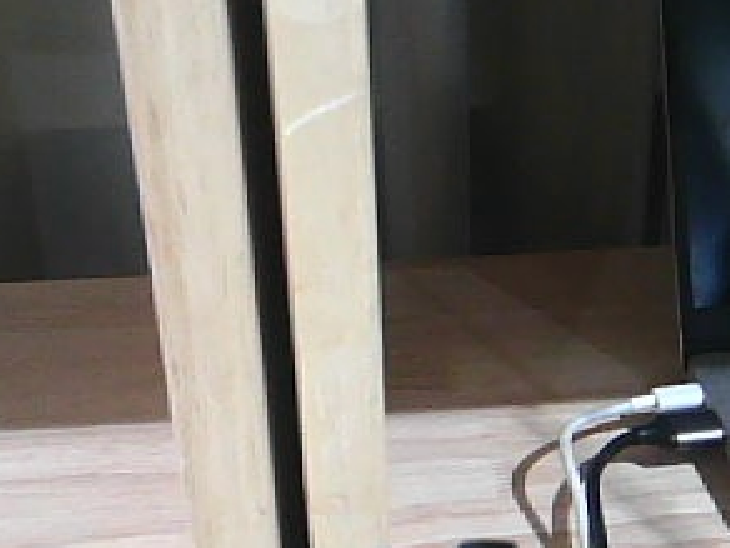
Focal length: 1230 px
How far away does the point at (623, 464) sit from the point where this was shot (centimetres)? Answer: 40.6 cm
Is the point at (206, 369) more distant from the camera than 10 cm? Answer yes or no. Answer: yes
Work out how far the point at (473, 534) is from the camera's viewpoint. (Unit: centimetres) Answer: 37.7 cm
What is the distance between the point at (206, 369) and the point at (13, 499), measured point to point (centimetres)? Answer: 19.5 cm
